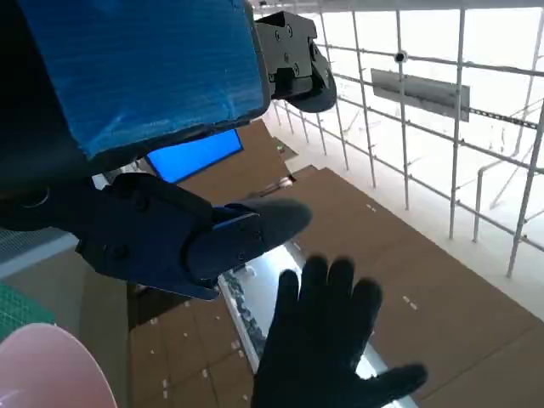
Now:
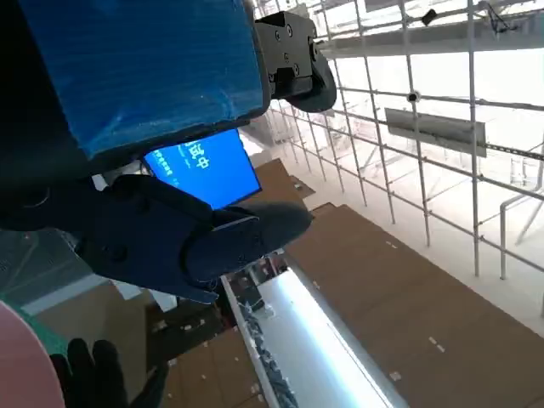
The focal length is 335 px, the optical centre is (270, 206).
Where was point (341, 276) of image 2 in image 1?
[321, 238]
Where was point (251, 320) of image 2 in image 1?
[232, 280]
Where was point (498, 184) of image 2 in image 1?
[478, 149]
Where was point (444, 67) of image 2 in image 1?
[433, 26]
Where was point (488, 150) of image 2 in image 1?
[471, 114]
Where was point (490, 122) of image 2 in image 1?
[475, 86]
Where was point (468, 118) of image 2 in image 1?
[454, 81]
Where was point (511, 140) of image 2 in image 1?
[494, 105]
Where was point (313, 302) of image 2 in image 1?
[293, 263]
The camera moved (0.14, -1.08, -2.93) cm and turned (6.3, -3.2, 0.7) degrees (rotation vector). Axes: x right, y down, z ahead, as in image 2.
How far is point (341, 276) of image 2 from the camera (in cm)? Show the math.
Match in image 1: (321, 238)
Lens distortion: small
Without the rotation = (321, 238) rotated by (-6.3, 3.2, -0.7) degrees = (342, 275)
Disparity in x = 342 − 341 = 1 px, too small to triangulate
Estimated depth ≈ 282.8 cm
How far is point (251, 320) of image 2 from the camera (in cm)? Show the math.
Match in image 1: (232, 280)
Lens distortion: small
Without the rotation = (232, 280) rotated by (-6.3, 3.2, -0.7) degrees = (251, 320)
Disparity in x = 251 − 251 = 0 px, too small to triangulate
Estimated depth ≈ 289.4 cm
